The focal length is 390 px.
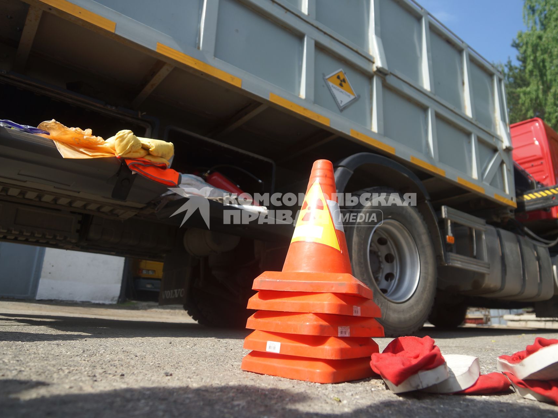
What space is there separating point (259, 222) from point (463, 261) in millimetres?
2436

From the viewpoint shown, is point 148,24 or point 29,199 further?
point 29,199

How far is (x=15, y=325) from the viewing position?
3.17 meters

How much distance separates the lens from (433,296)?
143 inches

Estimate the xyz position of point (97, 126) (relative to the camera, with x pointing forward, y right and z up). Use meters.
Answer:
(2.85, -1.29, 0.59)

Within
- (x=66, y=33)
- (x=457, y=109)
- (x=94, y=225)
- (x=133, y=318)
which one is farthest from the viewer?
(x=133, y=318)

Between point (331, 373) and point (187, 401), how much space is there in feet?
2.07

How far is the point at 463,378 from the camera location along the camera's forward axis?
5.14ft

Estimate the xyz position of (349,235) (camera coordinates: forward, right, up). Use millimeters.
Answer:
(3115, 568, -211)

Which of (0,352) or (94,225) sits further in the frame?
(94,225)

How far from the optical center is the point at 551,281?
18.1 feet

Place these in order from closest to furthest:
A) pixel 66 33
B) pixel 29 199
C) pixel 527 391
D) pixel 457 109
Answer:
pixel 527 391, pixel 66 33, pixel 29 199, pixel 457 109

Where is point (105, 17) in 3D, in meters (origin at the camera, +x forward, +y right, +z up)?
(2.21, -0.97, 1.07)

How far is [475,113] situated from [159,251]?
4.10 metres

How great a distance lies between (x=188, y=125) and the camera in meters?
3.28

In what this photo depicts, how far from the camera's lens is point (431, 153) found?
3989mm

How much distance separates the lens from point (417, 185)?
12.3 feet

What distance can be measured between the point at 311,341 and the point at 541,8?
18.5 metres

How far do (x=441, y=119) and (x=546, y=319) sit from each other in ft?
27.9

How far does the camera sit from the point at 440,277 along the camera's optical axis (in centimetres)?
438

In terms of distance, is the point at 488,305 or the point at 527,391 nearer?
the point at 527,391

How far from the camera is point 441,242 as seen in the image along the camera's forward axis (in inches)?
151

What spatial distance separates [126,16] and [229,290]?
2.80 meters
